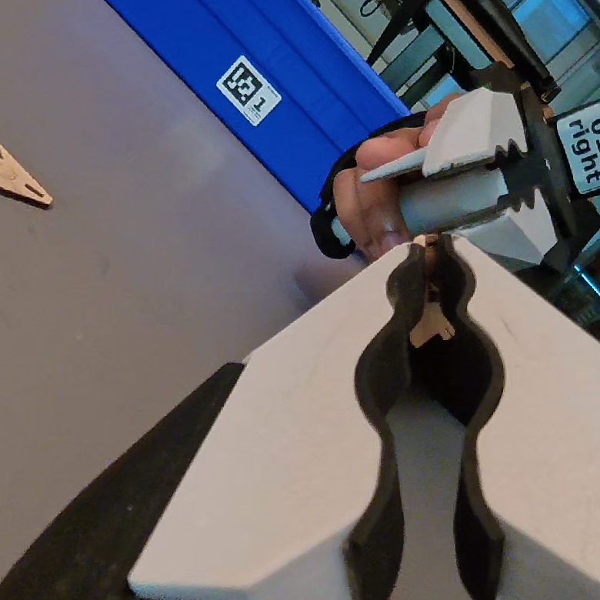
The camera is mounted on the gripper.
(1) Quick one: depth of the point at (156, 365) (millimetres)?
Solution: 221 mm
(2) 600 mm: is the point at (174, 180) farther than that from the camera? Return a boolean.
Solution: False
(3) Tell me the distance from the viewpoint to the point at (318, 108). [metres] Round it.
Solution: 0.46 m
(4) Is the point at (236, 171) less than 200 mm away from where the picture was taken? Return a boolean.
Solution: False
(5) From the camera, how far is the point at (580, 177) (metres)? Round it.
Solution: 0.29 m
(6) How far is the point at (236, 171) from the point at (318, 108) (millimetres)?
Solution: 81 mm
